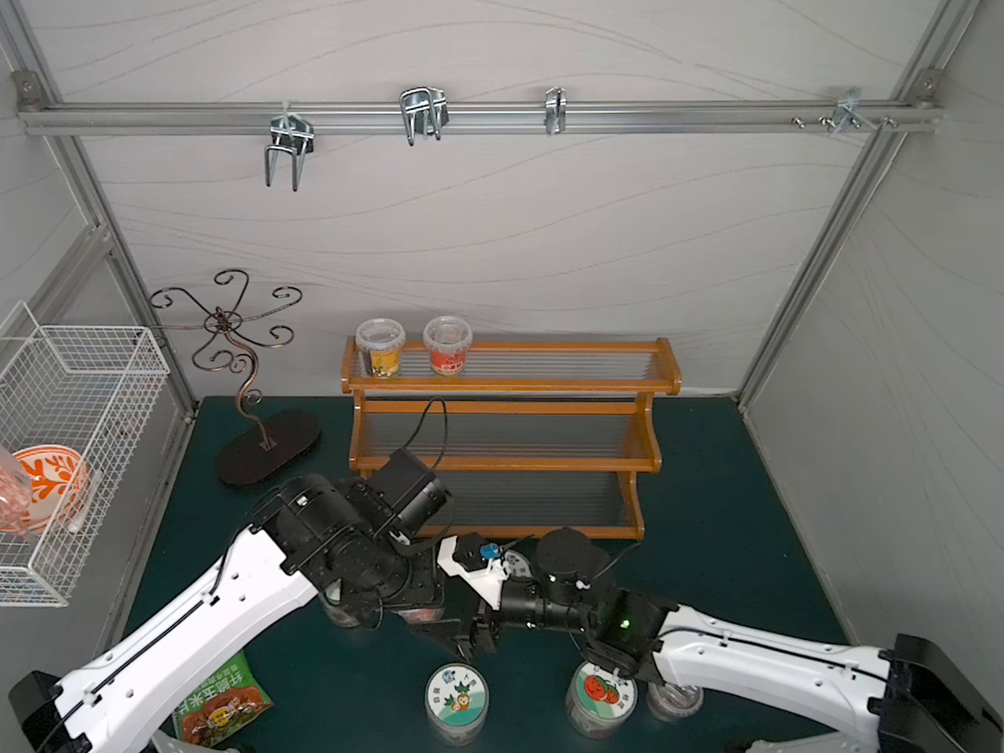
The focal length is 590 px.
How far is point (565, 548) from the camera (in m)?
0.599
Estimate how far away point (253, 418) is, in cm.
108.6
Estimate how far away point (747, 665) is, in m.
0.512
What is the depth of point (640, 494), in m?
1.045
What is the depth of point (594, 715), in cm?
76.4
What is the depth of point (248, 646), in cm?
45.3
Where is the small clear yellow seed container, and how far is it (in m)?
(380, 340), 0.824 m
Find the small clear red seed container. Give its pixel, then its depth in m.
(448, 338), 0.835 m
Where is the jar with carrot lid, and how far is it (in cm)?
(457, 693), 77.4 cm
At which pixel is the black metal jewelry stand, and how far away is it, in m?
(245, 461), 1.130 m
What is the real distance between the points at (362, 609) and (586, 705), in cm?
35.3
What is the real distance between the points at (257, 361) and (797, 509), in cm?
104.6
